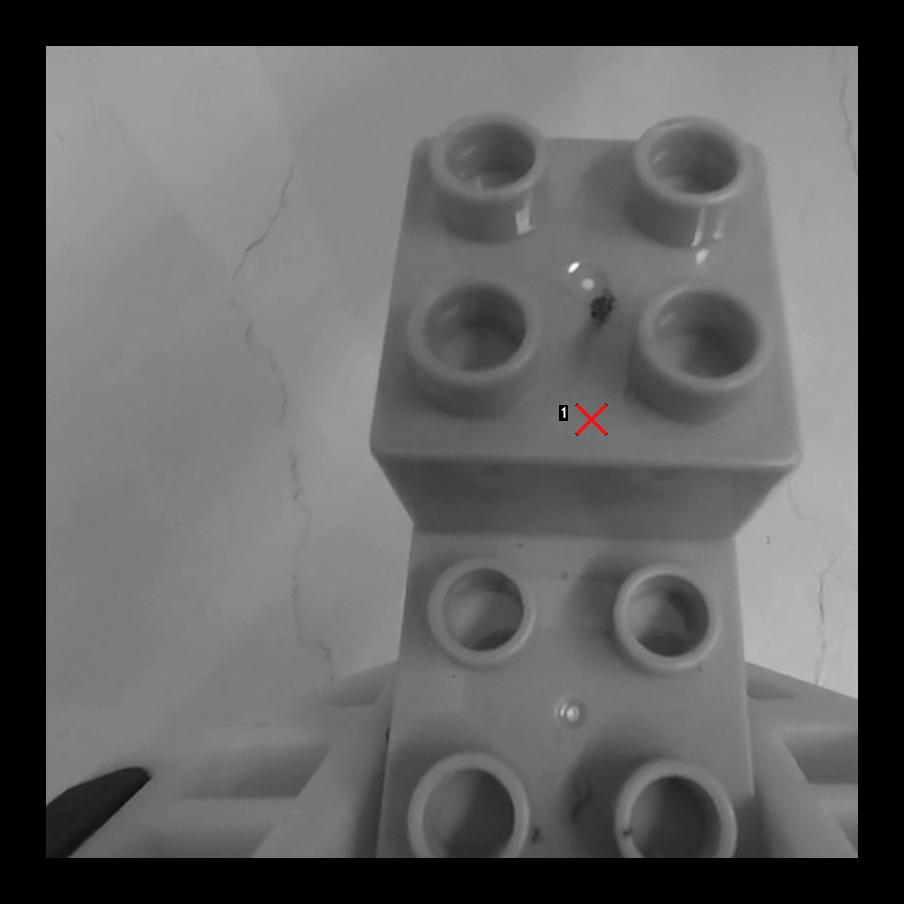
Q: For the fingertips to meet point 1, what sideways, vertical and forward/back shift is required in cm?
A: 0.2 centimetres to the right, 4.8 centimetres up, 1.5 centimetres back.
